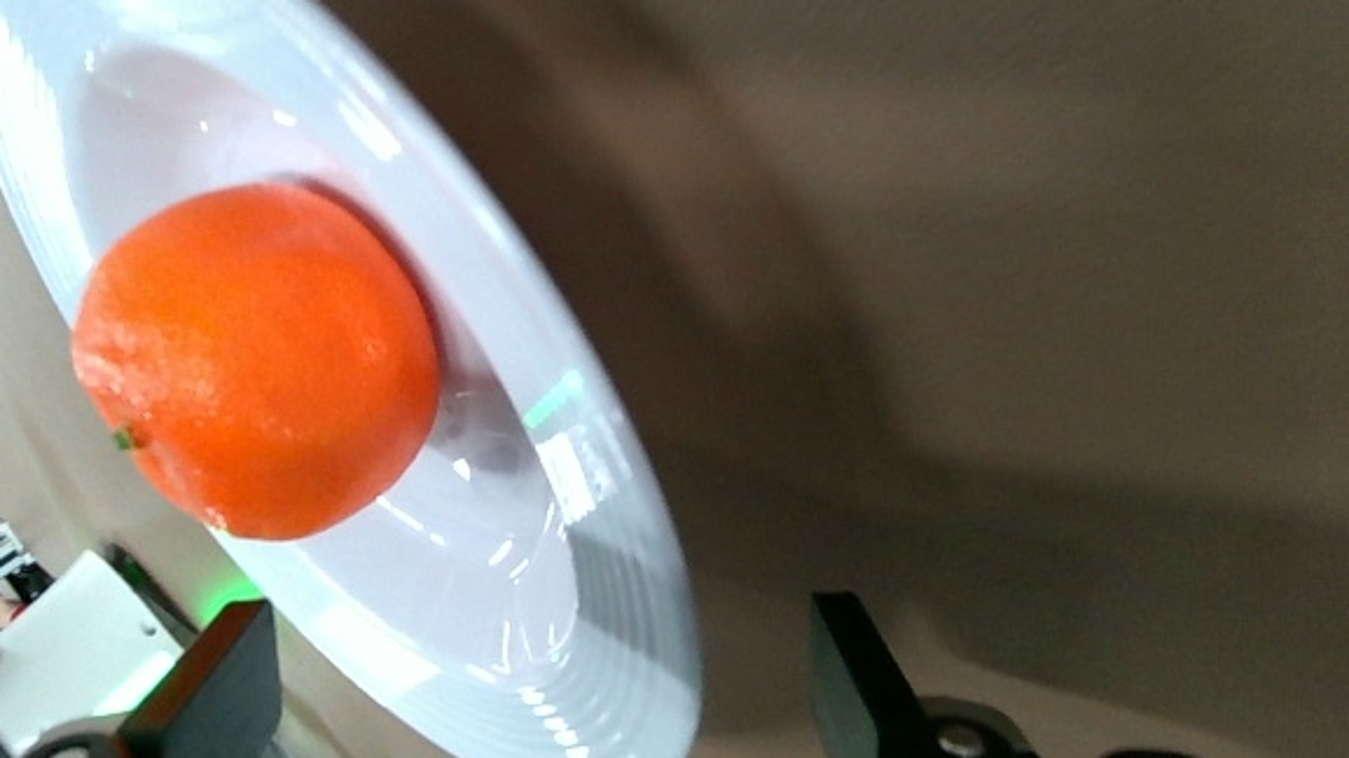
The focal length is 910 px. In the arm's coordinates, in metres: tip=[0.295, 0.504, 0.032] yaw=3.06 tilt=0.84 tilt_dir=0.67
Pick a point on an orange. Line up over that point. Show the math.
Orange: pixel (256, 352)
Where the gripper would land: (654, 496)
Offset right in the picture ≈ -0.049 m
Offset up in the picture ≈ 0.046 m
Picture right, in the arm's axes = (cos(yaw), sin(yaw)) = (cos(3.06), sin(3.06)) = (-0.997, 0.082)
Picture up, in the arm's axes = (-sin(yaw), cos(yaw)) = (-0.082, -0.997)
Move = offset right · picture right + offset up · picture up = -0.049 · (-0.997, 0.082) + 0.046 · (-0.082, -0.997) = (0.045, -0.050) m
Target = tip + move = (0.295, 0.504) + (0.045, -0.050) = (0.340, 0.454) m
Distance to move = √(0.045² + (-0.050)²) = 0.067 m
Lined up already (within 0.02 m)? 0.067 ≥ 0.02, so no
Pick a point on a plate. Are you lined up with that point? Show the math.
Plate: pixel (146, 66)
Where the gripper would land: (654, 496)
Offset right in the picture ≈ -0.100 m
Offset up in the picture ≈ 0.076 m
Picture right, in the arm's axes = (cos(yaw), sin(yaw)) = (cos(3.06), sin(3.06)) = (-0.997, 0.082)
Picture up, in the arm's axes = (-sin(yaw), cos(yaw)) = (-0.082, -0.997)
Move = offset right · picture right + offset up · picture up = -0.100 · (-0.997, 0.082) + 0.076 · (-0.082, -0.997) = (0.093, -0.084) m
Target = tip + move = (0.295, 0.504) + (0.093, -0.084) = (0.388, 0.420) m
Distance to move = √(0.093² + (-0.084)²) = 0.125 m
Lined up (within 0.02 m)? 0.125 ≥ 0.02, so no
